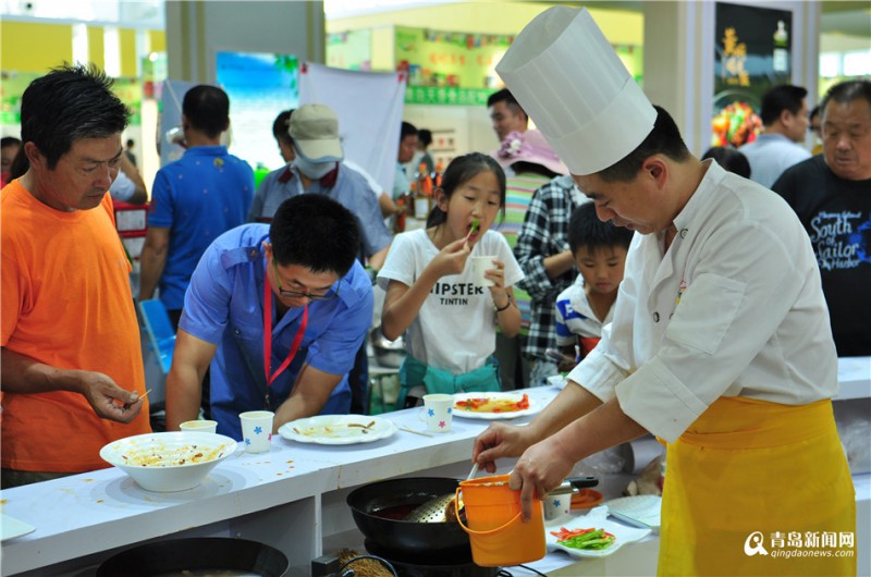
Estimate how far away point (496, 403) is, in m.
2.56
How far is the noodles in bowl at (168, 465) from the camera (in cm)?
186.4
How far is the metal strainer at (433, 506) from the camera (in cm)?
202.5
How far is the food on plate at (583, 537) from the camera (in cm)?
227.1
